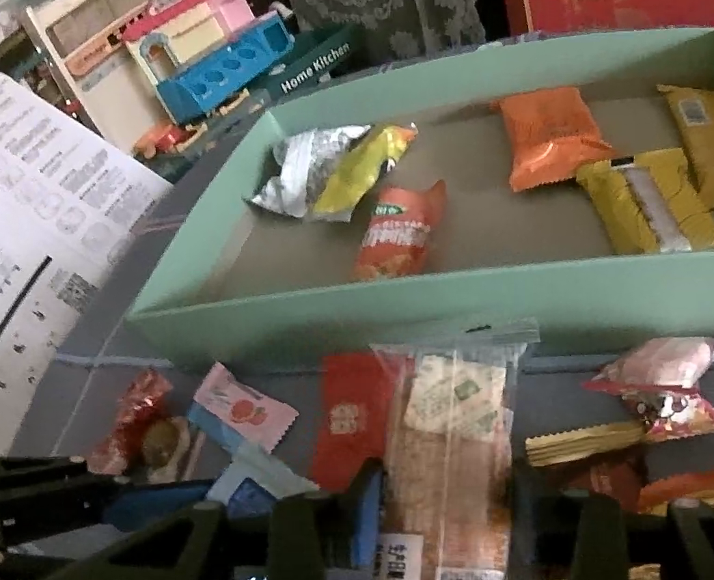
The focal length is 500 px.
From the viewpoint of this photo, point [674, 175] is 8.7 inches away.
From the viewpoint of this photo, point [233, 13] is 36.4 inches away.
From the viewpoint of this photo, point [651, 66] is 11.8 inches away.
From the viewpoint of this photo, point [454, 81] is 14.3 inches away.
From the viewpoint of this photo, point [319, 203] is 12.9 inches away.
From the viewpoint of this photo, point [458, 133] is 14.5 inches away.
